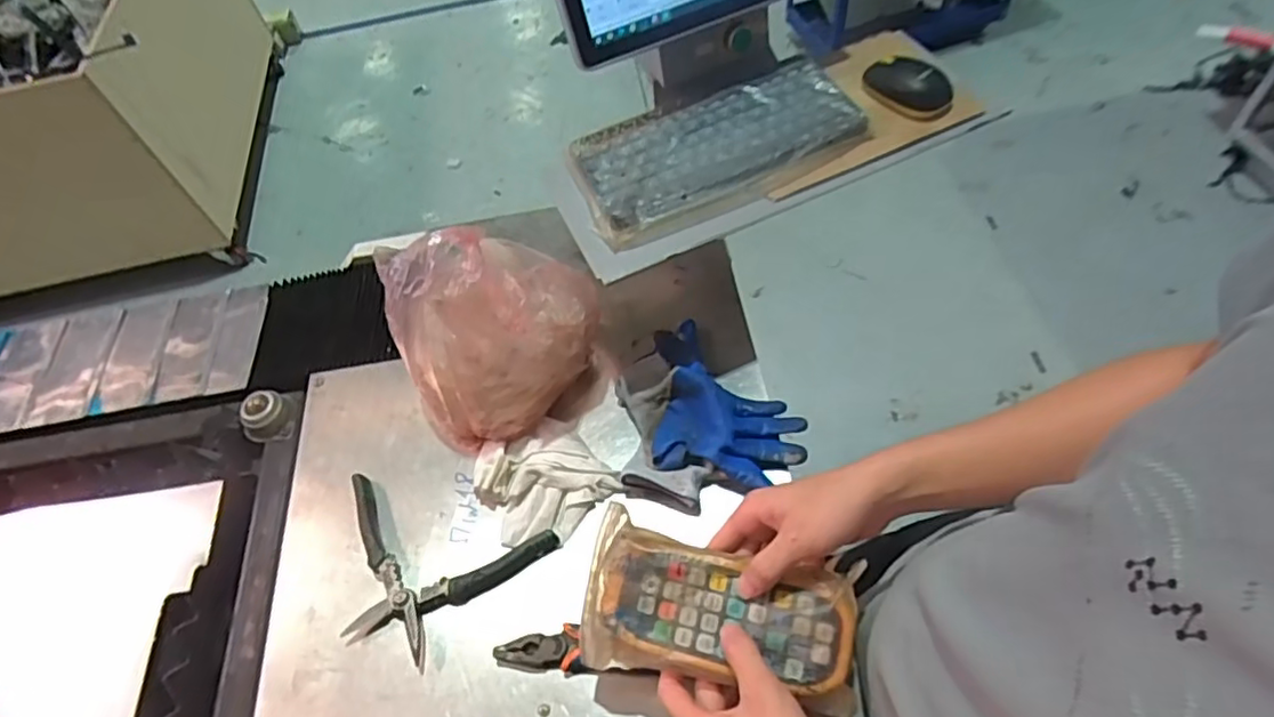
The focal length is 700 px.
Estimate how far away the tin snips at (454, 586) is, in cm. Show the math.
Edge pixels: (351, 482), (560, 544)
Physical size ≈ 20.7 cm
Size in pixels = √((560 - 351)² + (544 - 482)²) = 218 px
Distance from the camera = focal length · physical size / size in pixels = 700 · 20.7 / 218 = 66.5 cm
